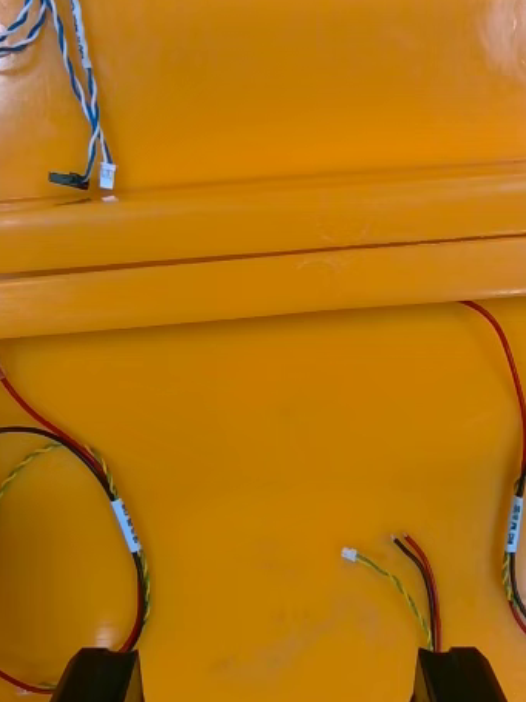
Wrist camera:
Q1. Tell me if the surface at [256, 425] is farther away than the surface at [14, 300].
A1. yep

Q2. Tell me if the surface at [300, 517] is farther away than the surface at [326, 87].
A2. yep

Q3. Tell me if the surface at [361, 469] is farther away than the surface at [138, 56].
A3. yep

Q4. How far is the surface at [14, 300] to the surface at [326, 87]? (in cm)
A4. ~12.2 centimetres

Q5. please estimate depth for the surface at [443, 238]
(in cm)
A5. ~15.1 centimetres

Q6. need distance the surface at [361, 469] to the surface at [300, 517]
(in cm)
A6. ~3.1 centimetres

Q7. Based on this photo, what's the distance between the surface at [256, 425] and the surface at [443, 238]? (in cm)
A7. ~10.9 centimetres

